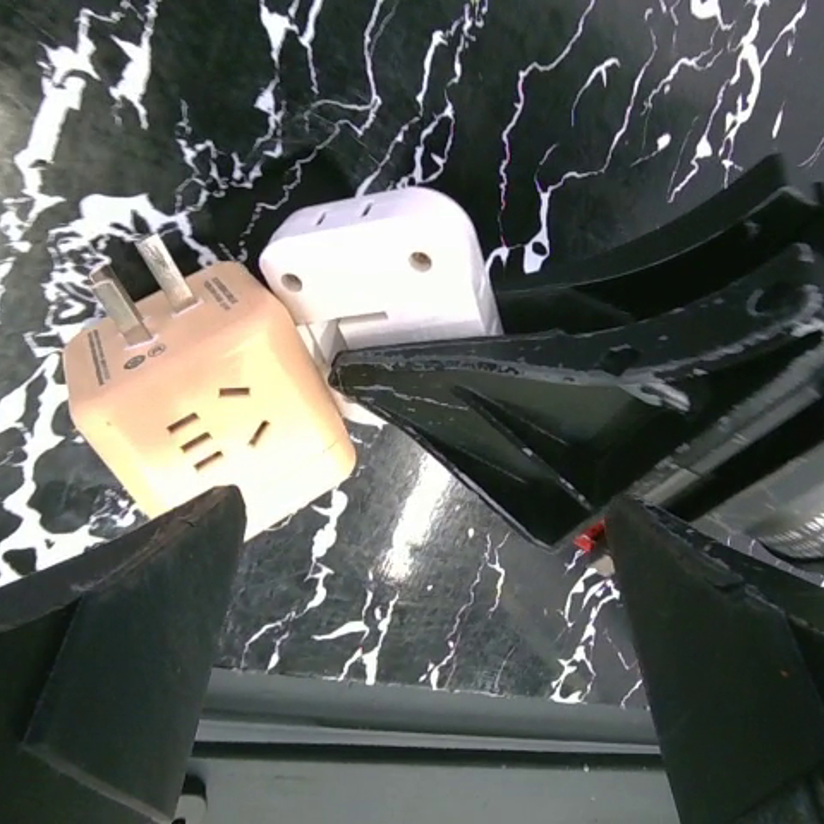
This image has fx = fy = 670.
**Question:** Consider two statements: the white adapter at <373, 270> is to the right of the tan adapter at <198, 390>, and the white adapter at <373, 270> is to the left of the tan adapter at <198, 390>. Which statement holds, the second claim or the first claim?
**Answer:** the first claim

**Question:** From the point of view of a person staring straight into this camera, is the tan adapter at <198, 390> toward their left or right?
**Answer:** right

